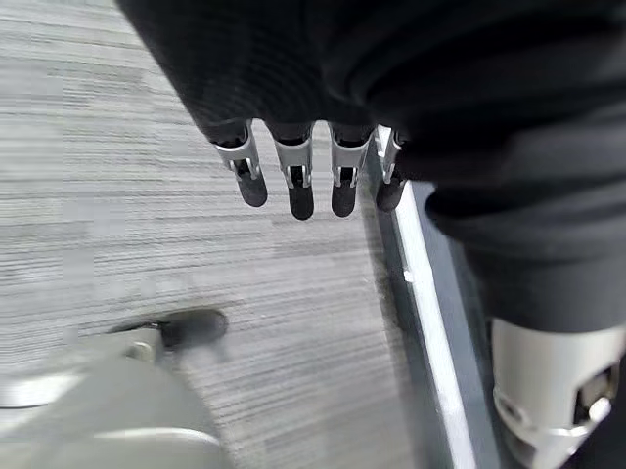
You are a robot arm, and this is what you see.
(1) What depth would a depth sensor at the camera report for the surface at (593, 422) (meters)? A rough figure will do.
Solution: 0.07 m
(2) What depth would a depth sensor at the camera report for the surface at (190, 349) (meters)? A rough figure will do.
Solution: 0.49 m
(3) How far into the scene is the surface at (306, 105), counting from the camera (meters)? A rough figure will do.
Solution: 0.08 m
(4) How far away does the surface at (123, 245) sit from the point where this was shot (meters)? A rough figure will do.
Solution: 0.49 m
